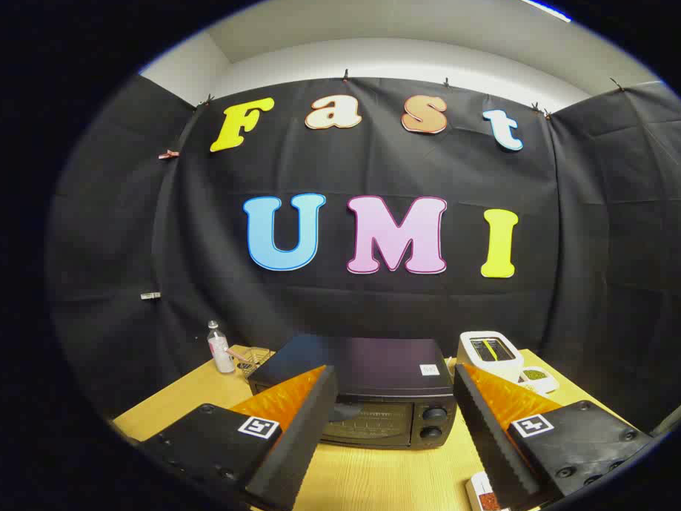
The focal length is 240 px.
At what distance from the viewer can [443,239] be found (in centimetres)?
80.9

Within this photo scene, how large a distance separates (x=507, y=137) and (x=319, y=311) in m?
1.18

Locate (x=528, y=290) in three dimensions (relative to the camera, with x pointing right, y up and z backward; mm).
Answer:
(760, -157, -765)

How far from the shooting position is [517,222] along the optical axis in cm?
77.6

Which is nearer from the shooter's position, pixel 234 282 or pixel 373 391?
pixel 373 391

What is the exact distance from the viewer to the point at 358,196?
84.7 cm

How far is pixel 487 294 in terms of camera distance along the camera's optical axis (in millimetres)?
785

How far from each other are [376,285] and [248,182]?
2.209 feet

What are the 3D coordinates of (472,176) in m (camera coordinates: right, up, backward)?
(0.493, 0.366, -0.801)

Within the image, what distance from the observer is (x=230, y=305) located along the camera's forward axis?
2.850ft

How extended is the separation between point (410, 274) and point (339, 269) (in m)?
0.25

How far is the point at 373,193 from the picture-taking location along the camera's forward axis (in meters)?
0.84

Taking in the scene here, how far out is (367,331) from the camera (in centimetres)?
83.6

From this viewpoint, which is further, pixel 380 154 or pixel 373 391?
pixel 380 154

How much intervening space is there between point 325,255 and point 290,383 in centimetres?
74.9

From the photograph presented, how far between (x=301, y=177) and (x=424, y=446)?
95.5cm

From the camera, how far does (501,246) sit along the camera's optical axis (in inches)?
30.79

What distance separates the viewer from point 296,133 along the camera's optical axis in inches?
34.13

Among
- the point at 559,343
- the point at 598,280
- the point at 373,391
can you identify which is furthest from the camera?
the point at 559,343

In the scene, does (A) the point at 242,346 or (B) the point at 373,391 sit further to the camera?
(A) the point at 242,346

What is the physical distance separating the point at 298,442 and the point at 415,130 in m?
1.05

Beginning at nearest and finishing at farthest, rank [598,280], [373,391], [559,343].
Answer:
[373,391]
[598,280]
[559,343]

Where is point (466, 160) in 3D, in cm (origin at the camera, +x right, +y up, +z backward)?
(47.5, 44.9, -80.5)
